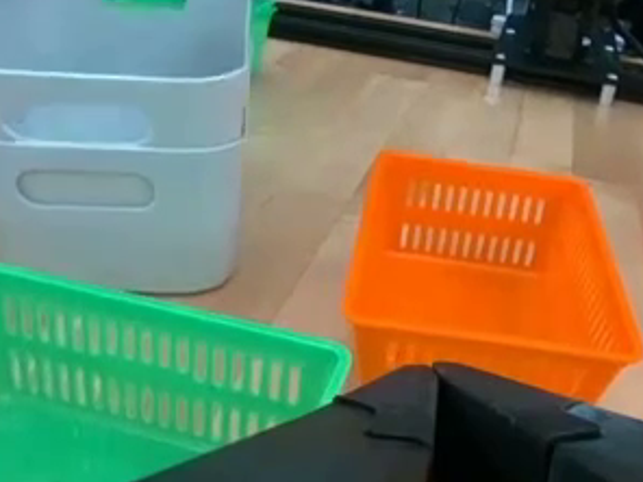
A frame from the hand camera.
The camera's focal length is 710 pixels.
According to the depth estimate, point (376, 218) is 34 cm from the camera.
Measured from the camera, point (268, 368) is 24 cm away.
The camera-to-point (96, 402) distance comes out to 27 cm.
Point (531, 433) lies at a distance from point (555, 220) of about 32 cm.
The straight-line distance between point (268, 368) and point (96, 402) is 7 cm.
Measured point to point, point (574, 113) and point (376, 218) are 37 cm apart.
